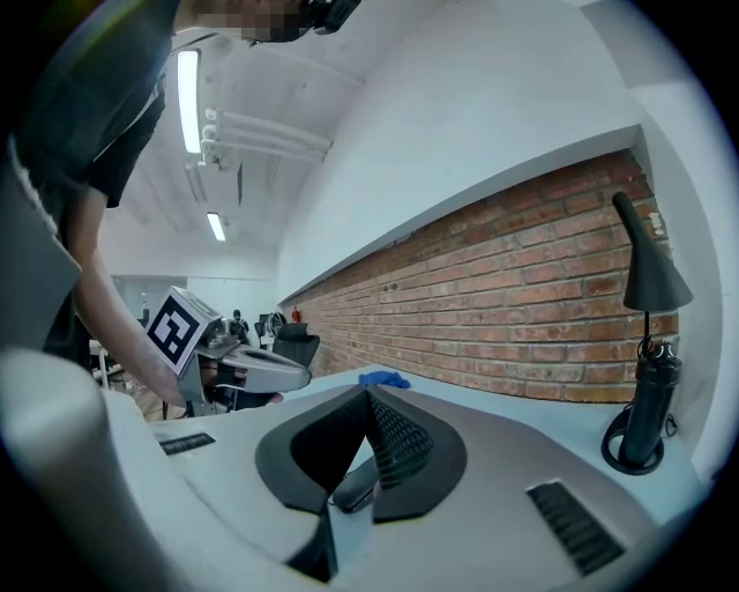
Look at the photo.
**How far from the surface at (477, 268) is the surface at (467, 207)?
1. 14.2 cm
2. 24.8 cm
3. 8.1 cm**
2

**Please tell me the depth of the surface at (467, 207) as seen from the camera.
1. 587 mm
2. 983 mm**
1

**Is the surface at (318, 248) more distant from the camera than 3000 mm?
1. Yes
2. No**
2

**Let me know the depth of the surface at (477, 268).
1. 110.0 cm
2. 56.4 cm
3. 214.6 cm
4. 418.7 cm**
2

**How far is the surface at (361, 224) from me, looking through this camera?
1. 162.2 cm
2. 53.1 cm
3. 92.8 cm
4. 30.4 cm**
3

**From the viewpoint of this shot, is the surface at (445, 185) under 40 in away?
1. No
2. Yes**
2

